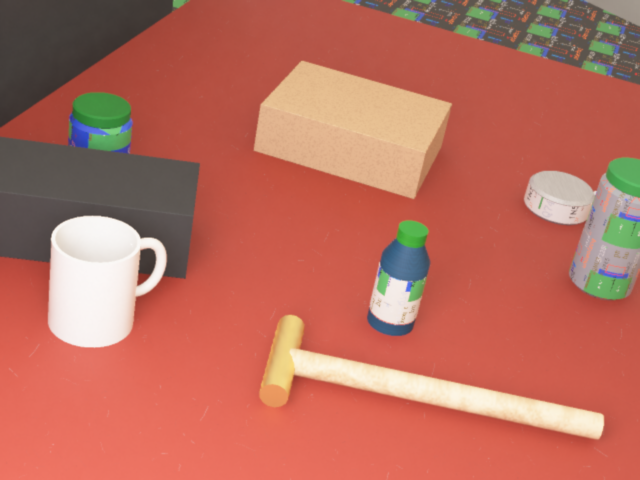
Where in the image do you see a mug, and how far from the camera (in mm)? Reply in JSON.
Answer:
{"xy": [97, 289], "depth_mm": 1016}

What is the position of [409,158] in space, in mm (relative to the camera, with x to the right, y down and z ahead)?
(110, -100, 1371)

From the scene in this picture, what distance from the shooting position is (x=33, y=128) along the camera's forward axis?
1.39 metres

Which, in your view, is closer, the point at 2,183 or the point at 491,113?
the point at 2,183

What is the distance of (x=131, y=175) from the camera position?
3.853ft

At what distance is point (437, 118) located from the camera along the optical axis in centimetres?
144.9

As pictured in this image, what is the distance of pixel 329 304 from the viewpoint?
1.18m

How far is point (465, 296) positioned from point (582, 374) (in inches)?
6.23

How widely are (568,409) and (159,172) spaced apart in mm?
488

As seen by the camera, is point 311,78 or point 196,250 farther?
point 311,78

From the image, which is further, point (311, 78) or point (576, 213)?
point (311, 78)

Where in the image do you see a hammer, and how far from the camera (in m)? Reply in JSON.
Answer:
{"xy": [410, 387], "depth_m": 1.048}

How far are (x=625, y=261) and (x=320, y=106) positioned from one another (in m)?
0.43

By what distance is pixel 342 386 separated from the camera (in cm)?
106.4

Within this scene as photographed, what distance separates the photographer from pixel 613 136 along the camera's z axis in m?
1.66

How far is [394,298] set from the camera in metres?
1.12

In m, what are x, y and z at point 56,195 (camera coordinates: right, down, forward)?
(-0.264, -0.045, 1.117)

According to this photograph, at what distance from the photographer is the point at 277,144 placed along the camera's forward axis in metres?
1.42

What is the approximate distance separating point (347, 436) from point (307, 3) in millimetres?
1082
